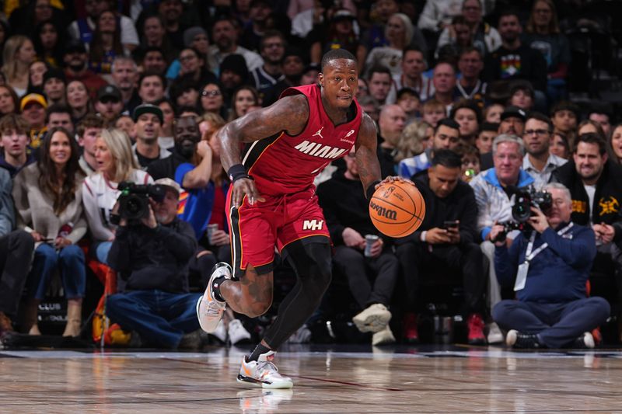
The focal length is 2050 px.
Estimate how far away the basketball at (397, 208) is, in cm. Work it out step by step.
Edges: (397, 179), (397, 238)
Real span ~ 30.4 cm
Span in pixels = 238 - 179 = 59 px
Depth = focal length * real span / span in pixels = 2050 * 30.4 / 59 = 1056.3 cm
